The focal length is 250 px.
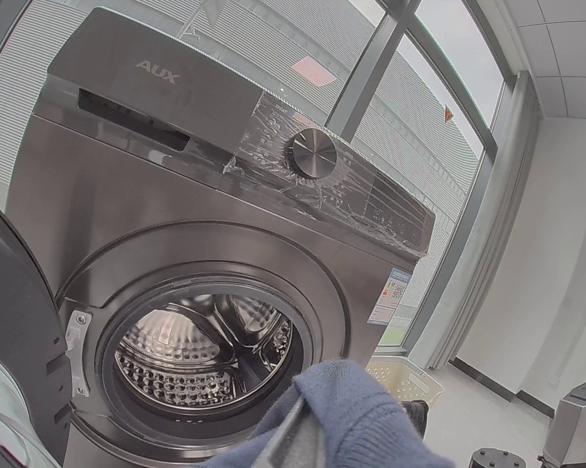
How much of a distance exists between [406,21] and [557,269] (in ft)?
7.441

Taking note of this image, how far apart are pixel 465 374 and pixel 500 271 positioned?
1055 millimetres

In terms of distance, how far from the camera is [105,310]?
0.247 m

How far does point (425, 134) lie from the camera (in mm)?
1401

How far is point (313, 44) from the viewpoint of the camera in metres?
1.018

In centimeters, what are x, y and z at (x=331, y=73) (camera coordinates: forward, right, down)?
(109.9, 16.4, -79.2)

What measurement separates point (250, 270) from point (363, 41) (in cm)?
140.0

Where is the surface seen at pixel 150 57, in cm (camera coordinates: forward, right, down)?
(19.8, -14.1, -16.7)

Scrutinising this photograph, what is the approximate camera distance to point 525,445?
31.72 inches

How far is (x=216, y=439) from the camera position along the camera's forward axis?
0.347m

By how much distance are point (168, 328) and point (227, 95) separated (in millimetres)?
550

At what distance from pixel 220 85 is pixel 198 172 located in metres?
0.091

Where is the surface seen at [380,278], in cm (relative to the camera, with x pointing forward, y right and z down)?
(39.5, 14.4, 7.5)

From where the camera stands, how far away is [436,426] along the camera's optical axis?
96.8 centimetres

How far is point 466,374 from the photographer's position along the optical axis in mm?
1781

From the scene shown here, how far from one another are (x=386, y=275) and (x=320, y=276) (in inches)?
5.11

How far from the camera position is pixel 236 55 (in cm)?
90.7

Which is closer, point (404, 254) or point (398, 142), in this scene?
point (404, 254)

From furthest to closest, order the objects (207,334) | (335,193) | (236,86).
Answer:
(207,334), (335,193), (236,86)

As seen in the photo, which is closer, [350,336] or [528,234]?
[350,336]

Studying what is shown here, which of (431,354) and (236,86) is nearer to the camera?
(236,86)

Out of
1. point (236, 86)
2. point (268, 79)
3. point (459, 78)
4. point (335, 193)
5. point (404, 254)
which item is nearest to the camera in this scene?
point (236, 86)

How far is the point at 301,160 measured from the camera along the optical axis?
273 millimetres
